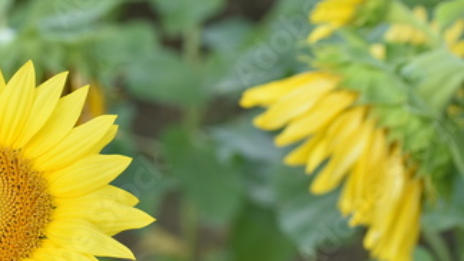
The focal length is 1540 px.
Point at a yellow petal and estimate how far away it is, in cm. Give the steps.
Position in the image: (103, 215)
Opposite edges: (55, 210), (153, 220)
Span in pixels = √((153 − 55)² + (220 − 210)²) = 99 px
Actual span ≈ 4.2 cm
Depth = focal length × actual span / span in pixels = 1540 × 4.2 / 99 = 65.3 cm
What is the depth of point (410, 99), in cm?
84.7
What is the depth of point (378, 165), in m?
0.88
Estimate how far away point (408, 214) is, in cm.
89.6
